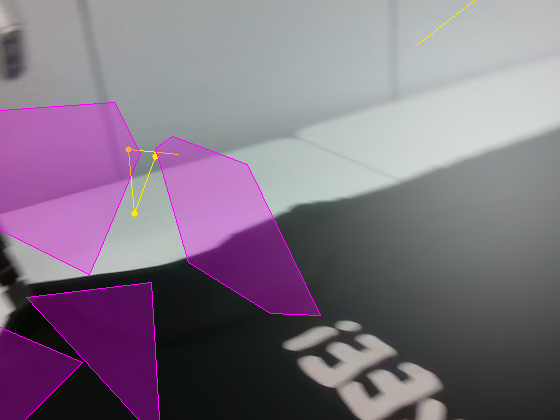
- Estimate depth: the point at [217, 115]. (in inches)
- The point at [217, 115] sits about 34.4 inches away.
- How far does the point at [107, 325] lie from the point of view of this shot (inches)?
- Maybe 19.2 inches.
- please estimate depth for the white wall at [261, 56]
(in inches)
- That's 34.3 inches.
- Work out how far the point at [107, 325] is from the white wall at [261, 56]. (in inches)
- 19.1 inches
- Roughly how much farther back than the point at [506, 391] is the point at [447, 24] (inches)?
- About 23.8 inches further away.
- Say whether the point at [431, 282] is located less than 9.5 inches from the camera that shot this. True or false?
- False.
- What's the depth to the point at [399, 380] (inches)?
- I'd say 15.3 inches.
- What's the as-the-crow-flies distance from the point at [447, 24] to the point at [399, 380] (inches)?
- Close to 28.1 inches.
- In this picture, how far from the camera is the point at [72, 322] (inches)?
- I'd estimate 19.6 inches.
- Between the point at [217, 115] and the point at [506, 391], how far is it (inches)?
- Just about 23.2 inches.
